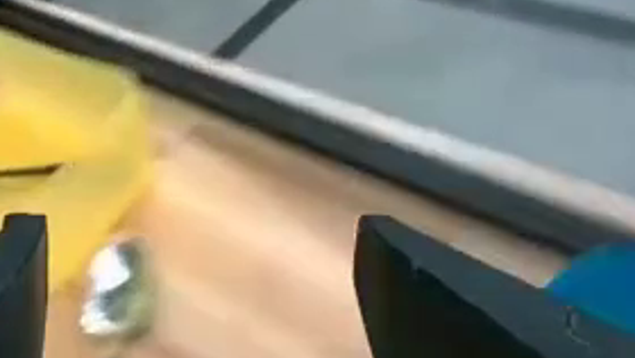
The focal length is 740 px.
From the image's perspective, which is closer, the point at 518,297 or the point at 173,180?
the point at 518,297

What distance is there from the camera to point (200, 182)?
0.422 m

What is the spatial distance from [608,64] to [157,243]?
54.57 inches

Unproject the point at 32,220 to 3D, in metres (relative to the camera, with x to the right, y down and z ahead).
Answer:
(-0.039, 0.006, 0.098)

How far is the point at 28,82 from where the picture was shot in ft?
1.552

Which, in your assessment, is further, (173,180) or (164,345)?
(173,180)

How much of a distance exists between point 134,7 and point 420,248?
2093 millimetres

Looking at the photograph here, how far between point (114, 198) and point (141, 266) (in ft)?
0.169

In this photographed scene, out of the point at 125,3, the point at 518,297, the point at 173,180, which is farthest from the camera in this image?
the point at 125,3

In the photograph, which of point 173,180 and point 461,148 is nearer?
point 461,148

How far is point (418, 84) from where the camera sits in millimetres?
1644

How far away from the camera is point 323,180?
40.8cm

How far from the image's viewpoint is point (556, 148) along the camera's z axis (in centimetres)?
147.8

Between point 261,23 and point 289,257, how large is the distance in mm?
1578

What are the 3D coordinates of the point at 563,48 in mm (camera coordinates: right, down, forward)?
(489, -271, 1646)

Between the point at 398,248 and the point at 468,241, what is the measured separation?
276 millimetres

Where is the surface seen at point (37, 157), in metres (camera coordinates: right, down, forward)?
(-0.183, -0.013, 0.461)

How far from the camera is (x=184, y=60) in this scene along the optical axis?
483 millimetres

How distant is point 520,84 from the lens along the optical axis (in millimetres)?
1602

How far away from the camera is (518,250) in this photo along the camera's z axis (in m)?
0.361

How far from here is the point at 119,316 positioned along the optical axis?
0.357m

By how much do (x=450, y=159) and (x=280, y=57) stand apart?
1.445 metres

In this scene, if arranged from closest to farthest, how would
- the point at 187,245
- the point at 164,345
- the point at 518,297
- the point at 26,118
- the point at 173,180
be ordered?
the point at 518,297
the point at 164,345
the point at 187,245
the point at 173,180
the point at 26,118
